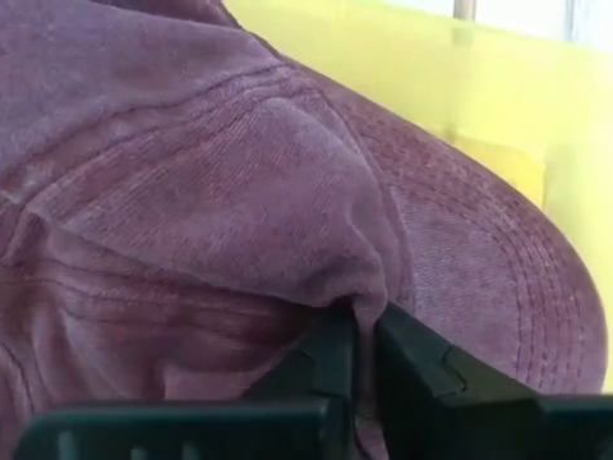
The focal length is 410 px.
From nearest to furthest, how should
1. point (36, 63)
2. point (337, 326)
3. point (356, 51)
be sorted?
point (337, 326)
point (36, 63)
point (356, 51)

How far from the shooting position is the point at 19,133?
0.335 feet

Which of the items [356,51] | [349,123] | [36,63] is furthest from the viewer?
[356,51]

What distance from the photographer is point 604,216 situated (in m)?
0.195

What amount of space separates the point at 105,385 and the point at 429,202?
106 millimetres

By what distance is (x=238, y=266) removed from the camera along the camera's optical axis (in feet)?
0.332

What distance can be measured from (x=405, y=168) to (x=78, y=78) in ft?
0.307

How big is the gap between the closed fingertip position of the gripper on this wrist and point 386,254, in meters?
0.017

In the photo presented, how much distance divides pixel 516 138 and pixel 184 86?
0.502ft

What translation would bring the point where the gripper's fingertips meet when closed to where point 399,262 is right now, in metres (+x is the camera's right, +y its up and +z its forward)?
(0.014, 0.011, 0.009)

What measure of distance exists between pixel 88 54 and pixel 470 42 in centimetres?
15.6

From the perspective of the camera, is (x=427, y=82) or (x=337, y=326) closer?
(x=337, y=326)

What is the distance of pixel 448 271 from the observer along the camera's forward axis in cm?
12.6

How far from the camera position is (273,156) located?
0.350 ft

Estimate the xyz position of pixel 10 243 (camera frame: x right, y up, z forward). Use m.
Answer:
(-0.079, -0.004, 0.111)

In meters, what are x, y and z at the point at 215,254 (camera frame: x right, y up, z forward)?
(-0.022, -0.006, 0.101)

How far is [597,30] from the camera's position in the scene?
0.188m

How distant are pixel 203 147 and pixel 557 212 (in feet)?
0.563

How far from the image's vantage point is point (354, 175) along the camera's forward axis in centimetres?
10.9

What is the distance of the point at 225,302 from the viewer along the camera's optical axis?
0.109 m

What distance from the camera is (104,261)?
10.8cm

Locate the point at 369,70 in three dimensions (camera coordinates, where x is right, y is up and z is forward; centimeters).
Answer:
(2.7, 6.9, 17.9)

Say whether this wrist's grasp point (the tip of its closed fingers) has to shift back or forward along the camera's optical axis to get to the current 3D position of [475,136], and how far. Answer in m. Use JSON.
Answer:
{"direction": "forward", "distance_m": 0.078}

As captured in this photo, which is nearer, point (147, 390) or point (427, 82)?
point (147, 390)

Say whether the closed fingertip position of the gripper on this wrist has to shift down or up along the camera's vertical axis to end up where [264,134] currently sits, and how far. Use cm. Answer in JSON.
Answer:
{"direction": "up", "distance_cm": 4.5}
